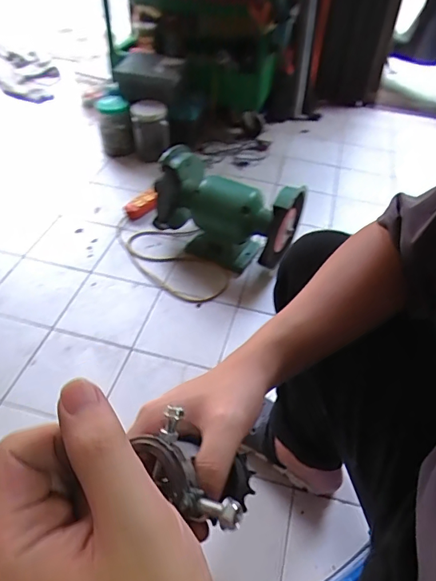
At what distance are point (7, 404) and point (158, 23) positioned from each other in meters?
1.776

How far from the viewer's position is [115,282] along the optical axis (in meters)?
1.105

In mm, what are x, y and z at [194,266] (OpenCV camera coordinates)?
(-64, -64, 1154)

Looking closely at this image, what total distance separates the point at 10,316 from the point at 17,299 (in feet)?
0.154

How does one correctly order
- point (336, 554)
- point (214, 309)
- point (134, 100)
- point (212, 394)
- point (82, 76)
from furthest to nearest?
point (82, 76) > point (134, 100) > point (214, 309) > point (336, 554) > point (212, 394)

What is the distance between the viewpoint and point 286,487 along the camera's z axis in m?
0.770

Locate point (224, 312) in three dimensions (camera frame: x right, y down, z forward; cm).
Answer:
(1.5, 5.4, 104.5)

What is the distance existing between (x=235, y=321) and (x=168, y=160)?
17.48 inches

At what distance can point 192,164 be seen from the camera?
44.56 inches

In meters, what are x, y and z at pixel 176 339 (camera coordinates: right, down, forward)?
(-0.096, 0.113, 0.991)

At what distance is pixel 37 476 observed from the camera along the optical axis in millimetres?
155

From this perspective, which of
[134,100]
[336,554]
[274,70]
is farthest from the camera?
[274,70]

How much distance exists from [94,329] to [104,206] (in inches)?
18.99

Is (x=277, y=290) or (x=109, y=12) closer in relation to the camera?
(x=277, y=290)

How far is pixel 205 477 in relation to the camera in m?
0.236

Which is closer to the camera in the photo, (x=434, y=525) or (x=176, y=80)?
(x=434, y=525)

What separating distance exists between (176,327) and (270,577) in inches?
20.85

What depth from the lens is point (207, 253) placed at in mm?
1179

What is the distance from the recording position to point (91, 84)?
2.095 m

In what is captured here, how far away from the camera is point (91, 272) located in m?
1.123

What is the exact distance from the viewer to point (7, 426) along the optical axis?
32.59 inches

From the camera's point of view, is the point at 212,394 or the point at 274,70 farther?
the point at 274,70
